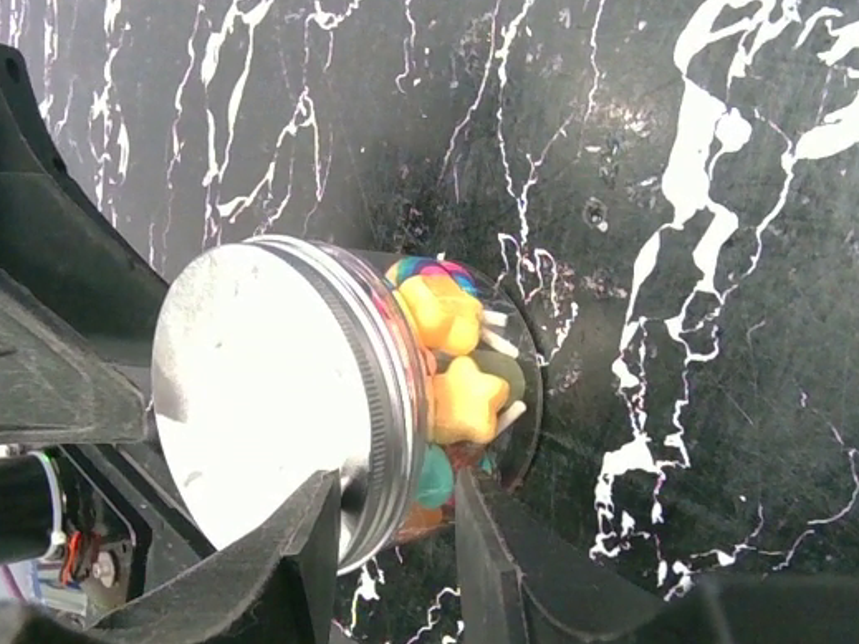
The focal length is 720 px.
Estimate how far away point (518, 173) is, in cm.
19.6
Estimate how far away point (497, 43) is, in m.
0.198
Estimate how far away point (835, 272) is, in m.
0.144
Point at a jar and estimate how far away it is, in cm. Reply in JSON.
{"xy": [345, 360], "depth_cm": 14.6}
